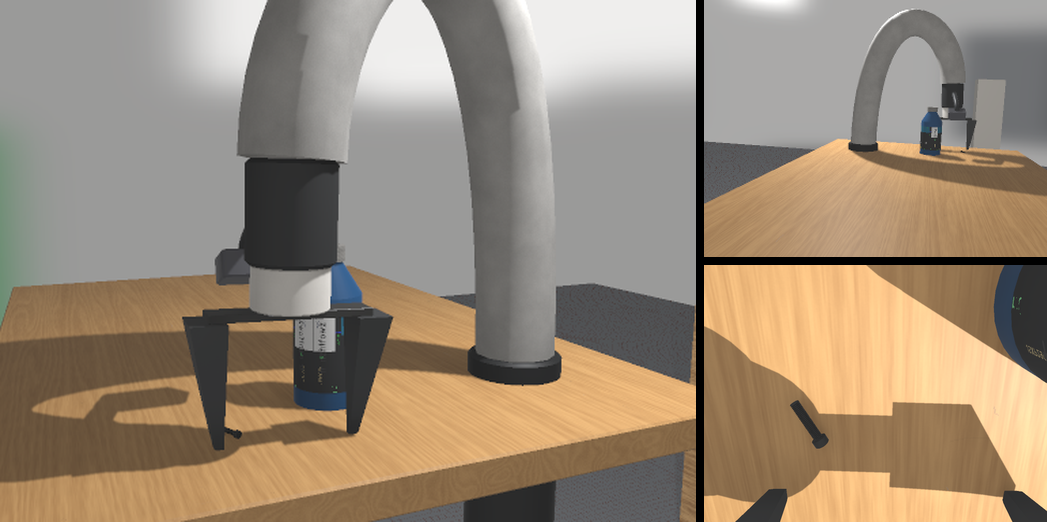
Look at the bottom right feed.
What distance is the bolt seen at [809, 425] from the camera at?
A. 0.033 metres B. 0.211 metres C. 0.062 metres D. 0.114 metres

D.

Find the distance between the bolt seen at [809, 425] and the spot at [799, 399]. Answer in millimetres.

11 millimetres.

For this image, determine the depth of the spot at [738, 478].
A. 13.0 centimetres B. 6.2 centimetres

A.

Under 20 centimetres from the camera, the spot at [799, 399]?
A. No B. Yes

B.

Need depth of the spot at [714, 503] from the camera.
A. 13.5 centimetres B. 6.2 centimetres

A.

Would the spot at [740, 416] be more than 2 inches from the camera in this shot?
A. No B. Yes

B.

